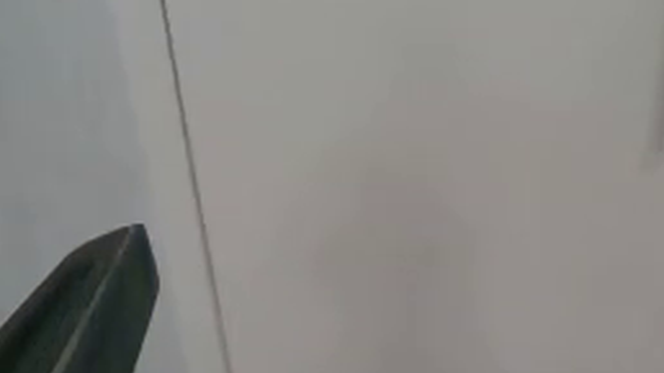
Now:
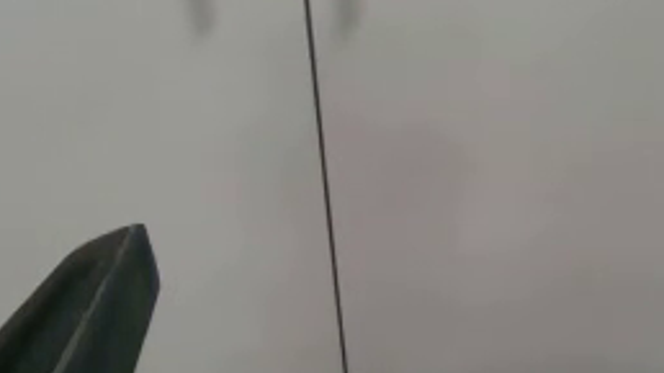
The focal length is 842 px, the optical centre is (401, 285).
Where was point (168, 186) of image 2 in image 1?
[584, 280]
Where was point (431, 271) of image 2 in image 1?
out of view
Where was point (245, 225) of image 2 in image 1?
[635, 317]
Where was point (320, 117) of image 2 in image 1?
out of view
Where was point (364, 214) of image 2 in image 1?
out of view
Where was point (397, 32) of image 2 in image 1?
out of view
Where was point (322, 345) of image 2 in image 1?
out of view
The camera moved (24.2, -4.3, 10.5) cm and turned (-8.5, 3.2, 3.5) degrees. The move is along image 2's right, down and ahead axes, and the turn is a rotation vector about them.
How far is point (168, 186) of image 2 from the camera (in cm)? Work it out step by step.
In image 1: (584, 280)
Lens distortion: small
With the camera's turn undone = (584, 280) rotated by (8.5, -3.2, -3.5) degrees = (533, 145)
Disparity in x = 533 - 168 = 365 px
Pixels from centre = 533 - 401 = 132 px
Depth = (focal length × move right - pixels from centre × move ahead) / disparity = (842 × 24.2 - 132 × 10.5) / 365 = (20376.4 - 1386) / 365 = 18990.4 / 365 = 52.0 cm
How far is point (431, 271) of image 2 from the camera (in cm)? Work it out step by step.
In image 1: out of view, so can't triangulate
Estimated depth ≈ 57.8 cm
